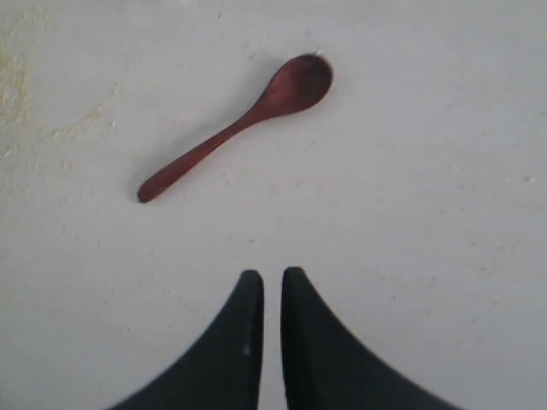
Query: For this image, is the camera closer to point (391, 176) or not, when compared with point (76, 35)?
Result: Yes
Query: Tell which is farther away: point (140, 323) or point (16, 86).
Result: point (16, 86)
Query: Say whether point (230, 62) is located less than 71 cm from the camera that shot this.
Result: Yes
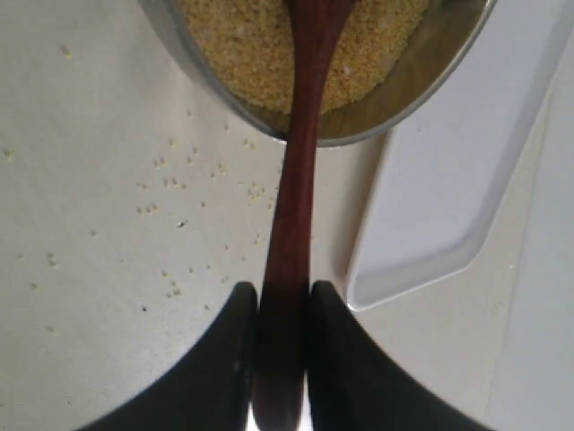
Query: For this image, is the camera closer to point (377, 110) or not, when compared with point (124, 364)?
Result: Yes
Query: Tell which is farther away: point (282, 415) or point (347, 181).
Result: point (347, 181)
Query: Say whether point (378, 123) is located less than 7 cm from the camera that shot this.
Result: No
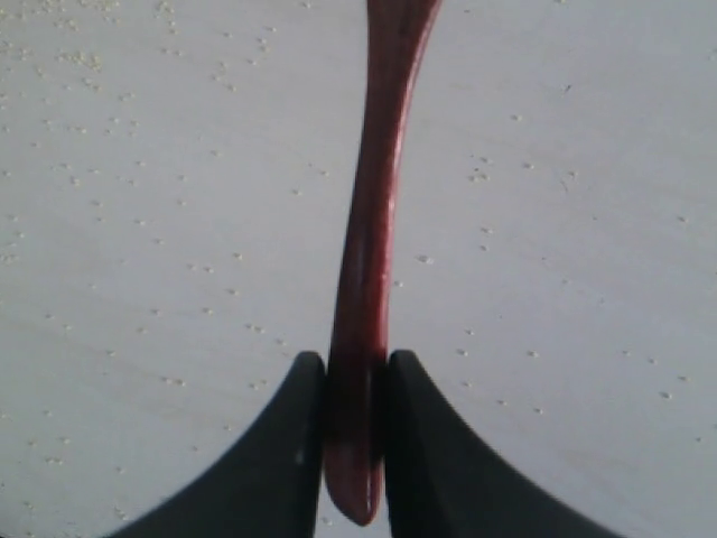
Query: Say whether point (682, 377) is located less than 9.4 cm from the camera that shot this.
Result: No
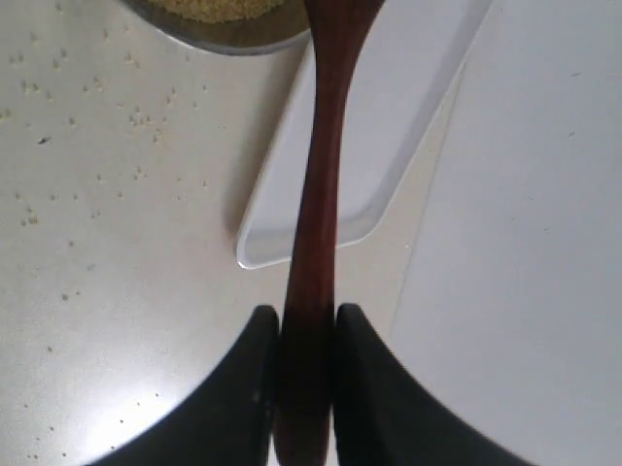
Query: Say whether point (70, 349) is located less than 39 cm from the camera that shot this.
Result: Yes
